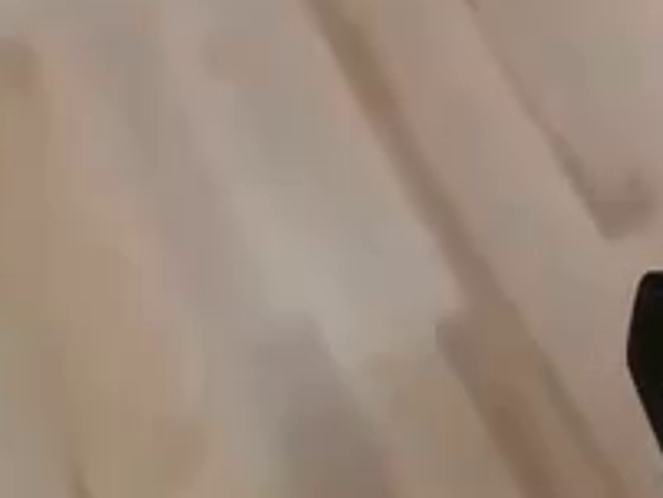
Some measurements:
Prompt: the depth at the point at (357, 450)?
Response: 13 in.

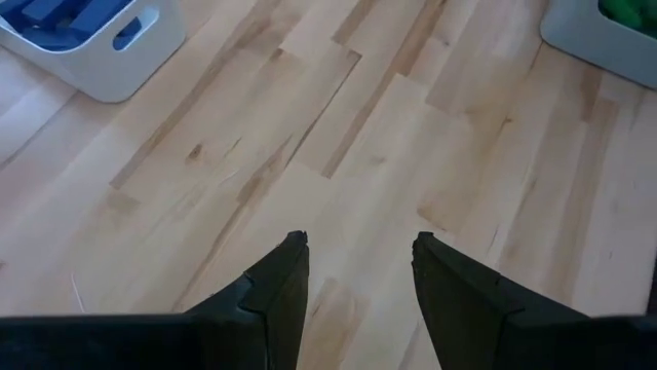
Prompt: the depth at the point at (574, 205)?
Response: 13 in.

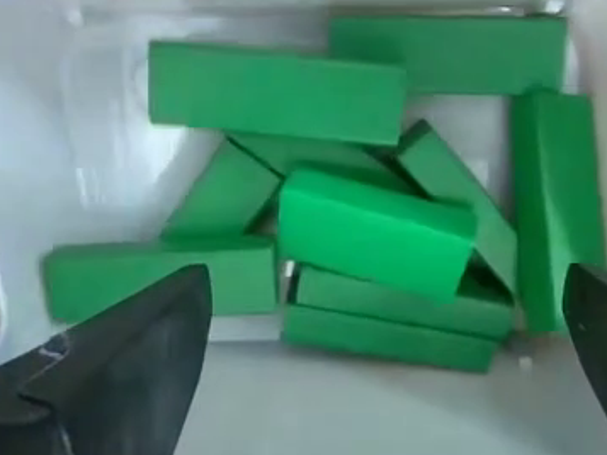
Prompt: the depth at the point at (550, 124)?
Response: 7 in.

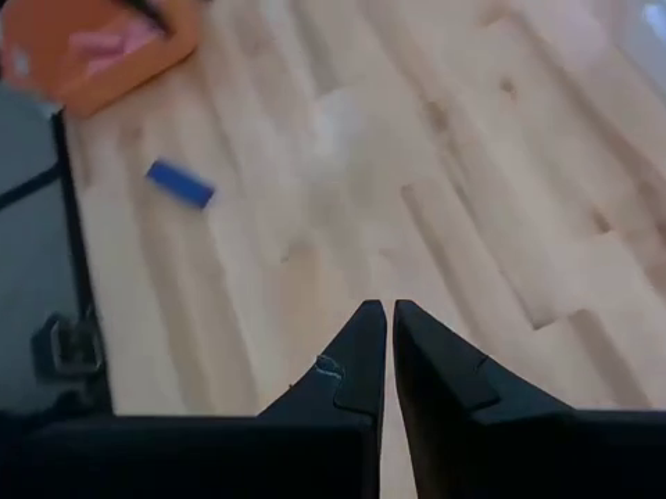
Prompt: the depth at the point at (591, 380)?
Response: 12 in.

